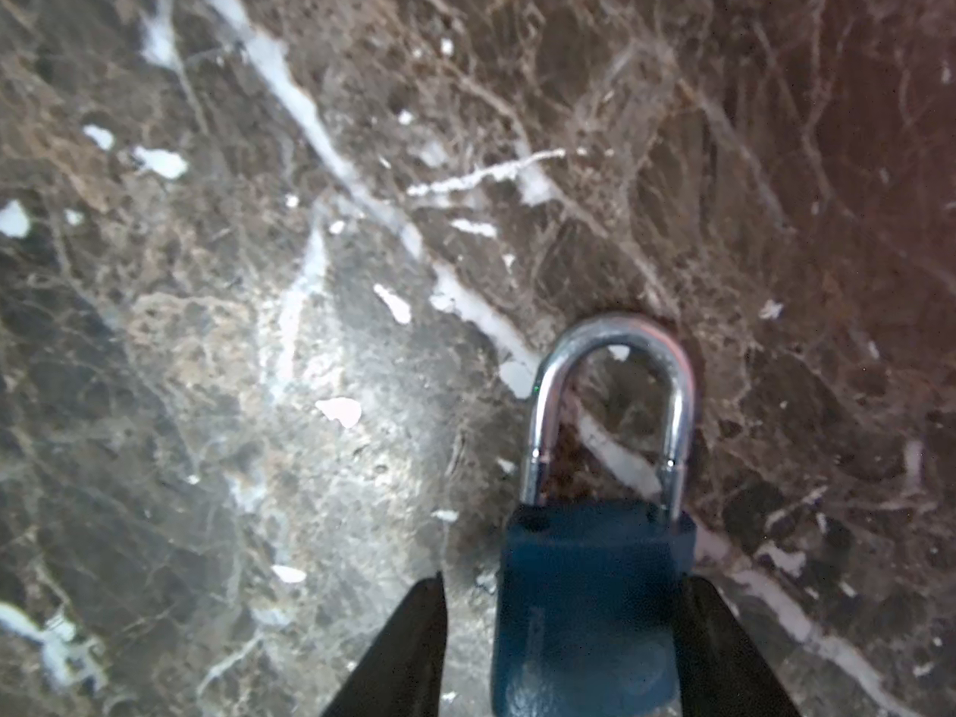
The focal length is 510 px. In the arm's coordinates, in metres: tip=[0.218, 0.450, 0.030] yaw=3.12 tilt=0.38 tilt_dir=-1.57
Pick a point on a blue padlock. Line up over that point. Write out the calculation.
Blue padlock: pixel (590, 608)
Where the gripper would land: (548, 606)
Error right in the picture ≈ 0.007 m
Error up in the picture ≈ 0.001 m
Picture right, in the arm's axes = (cos(yaw), sin(yaw)) = (cos(3.12), sin(3.12)) = (-1.000, 0.022)
Picture up, in the arm's axes = (-sin(yaw), cos(yaw)) = (-0.022, -1.000)
Move = error right × picture right + error up × picture up = 0.007 × (-1.000, 0.022) + 0.001 × (-0.022, -1.000) = (-0.007, -0.001) m
Goal = tip + move = (0.218, 0.450) + (-0.007, -0.001) = (0.211, 0.449) m
Length of the move = √((-0.007)² + (-0.001)²) = 0.007 m
Lined up already (within 0.02 m)? 0.007 < 0.02, so yes
